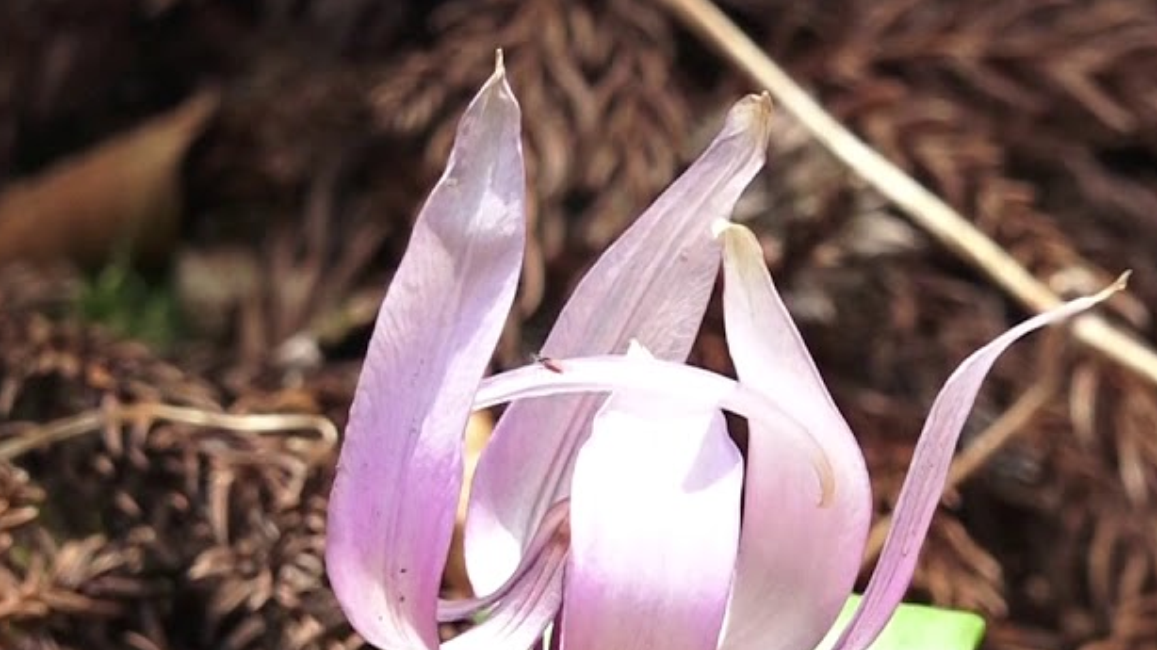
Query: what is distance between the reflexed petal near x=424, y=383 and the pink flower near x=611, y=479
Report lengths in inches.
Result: 0.6 in.
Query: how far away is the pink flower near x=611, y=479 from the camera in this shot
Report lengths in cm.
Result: 19.9 cm.
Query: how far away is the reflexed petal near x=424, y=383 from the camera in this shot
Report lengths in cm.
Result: 20.6 cm.
